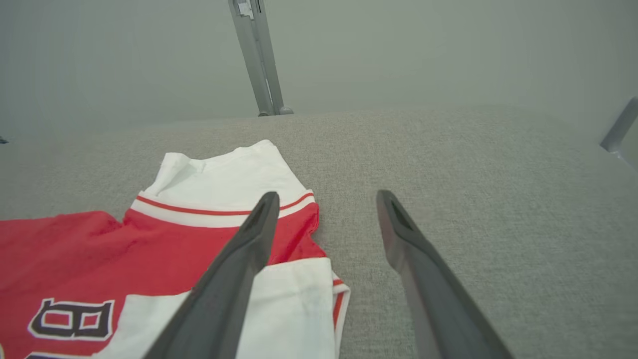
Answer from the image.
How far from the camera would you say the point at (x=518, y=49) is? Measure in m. 0.556 metres
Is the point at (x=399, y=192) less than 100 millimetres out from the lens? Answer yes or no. no
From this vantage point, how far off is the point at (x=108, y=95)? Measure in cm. 68.1 centimetres
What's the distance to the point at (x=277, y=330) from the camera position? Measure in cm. 13.7 centimetres
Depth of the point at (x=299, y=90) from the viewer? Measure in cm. 66.3 centimetres
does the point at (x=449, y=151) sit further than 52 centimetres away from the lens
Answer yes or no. no
